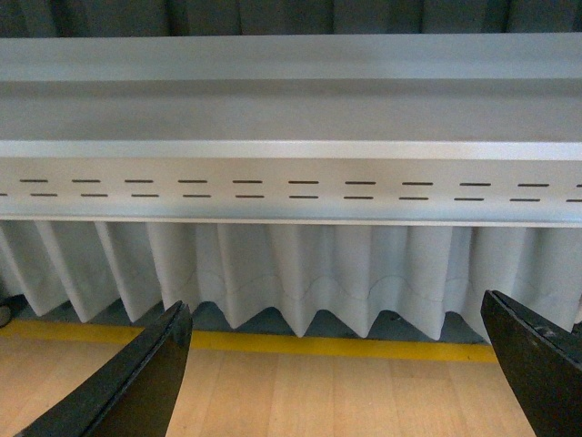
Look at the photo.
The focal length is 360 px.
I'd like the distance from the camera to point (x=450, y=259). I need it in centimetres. Maybe 75.3 cm.
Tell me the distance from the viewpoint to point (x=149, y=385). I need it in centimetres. Roughly 7.7 cm from the viewpoint.
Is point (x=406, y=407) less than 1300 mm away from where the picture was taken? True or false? True
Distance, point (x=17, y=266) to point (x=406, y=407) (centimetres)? It comes to 88.5 cm.
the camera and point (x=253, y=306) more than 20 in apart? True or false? True
